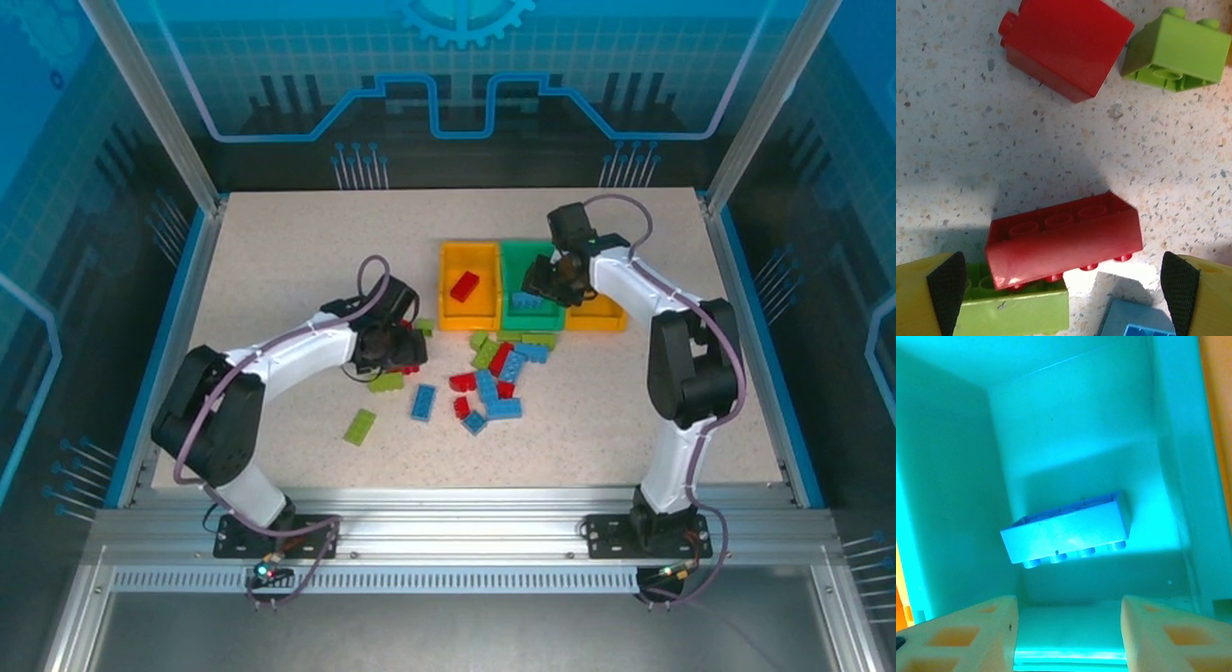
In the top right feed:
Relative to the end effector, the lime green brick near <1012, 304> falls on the left.
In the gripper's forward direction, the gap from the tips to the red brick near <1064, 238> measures 1.8 centimetres.
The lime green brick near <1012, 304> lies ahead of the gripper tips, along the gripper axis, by 0.5 centimetres.
